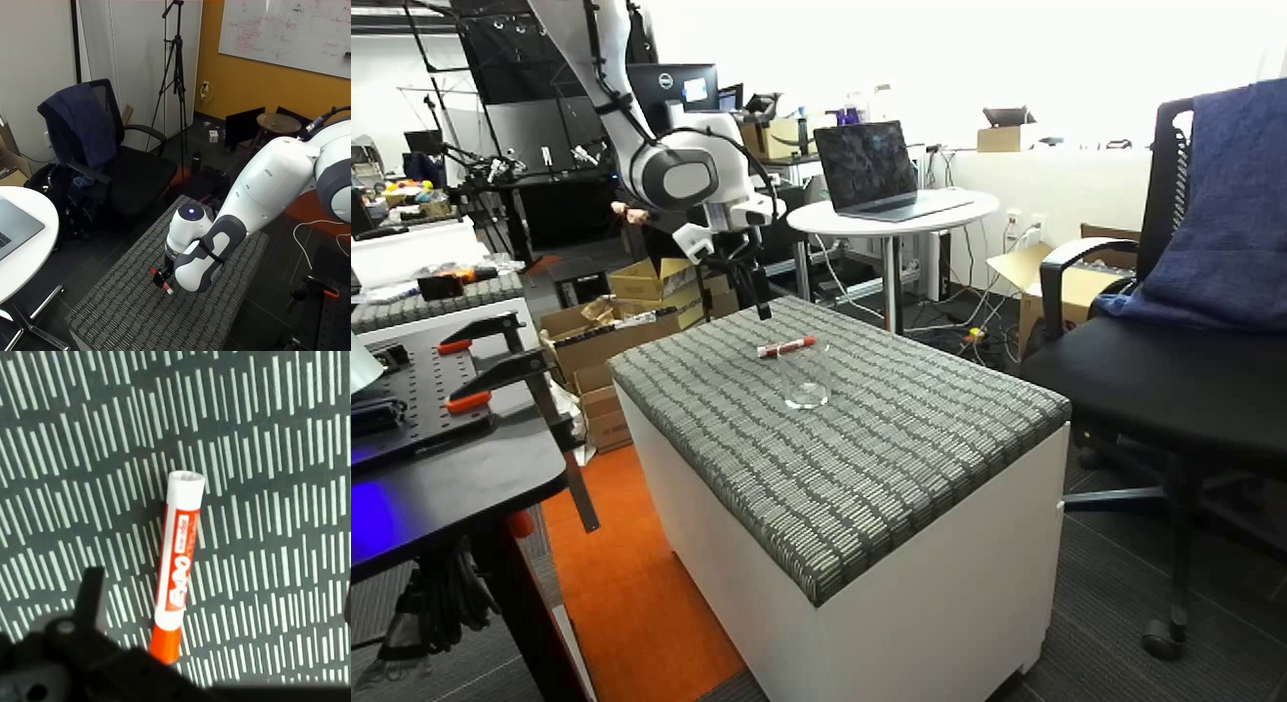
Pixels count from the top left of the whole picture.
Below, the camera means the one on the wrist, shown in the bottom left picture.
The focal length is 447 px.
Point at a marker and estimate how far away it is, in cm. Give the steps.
Position in the image: (180, 568)
Opposite edges: (159, 566), (190, 569)
Size in the image = sqrt((190 - 159)^2 + (569 - 566)^2) = 31 px
Real size ≈ 1.6 cm
Distance from the camera = focal length * real size / size in the image = 447 * 1.6 / 31 = 23.1 cm
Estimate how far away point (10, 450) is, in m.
0.225
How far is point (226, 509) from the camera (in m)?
0.249
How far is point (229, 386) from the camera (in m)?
0.220
